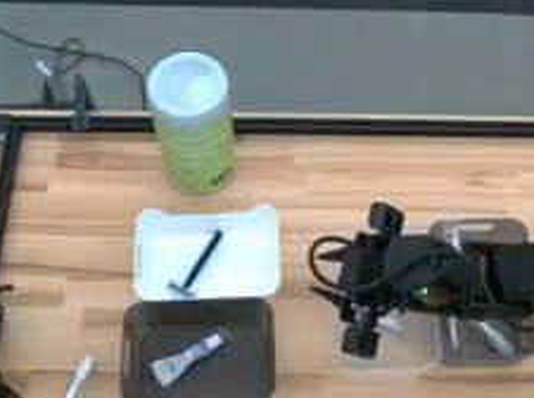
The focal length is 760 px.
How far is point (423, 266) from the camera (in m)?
0.761
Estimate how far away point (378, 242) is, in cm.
89.8
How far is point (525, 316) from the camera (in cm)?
78.9
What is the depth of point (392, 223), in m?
0.895
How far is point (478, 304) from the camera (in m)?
0.776
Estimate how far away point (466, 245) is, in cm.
80.4
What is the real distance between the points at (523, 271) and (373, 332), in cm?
19.2
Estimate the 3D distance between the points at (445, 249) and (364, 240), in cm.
15.8
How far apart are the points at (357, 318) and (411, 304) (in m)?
0.076
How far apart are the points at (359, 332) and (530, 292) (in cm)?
19.9
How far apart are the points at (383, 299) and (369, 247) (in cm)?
7.2
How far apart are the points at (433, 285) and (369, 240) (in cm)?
15.1
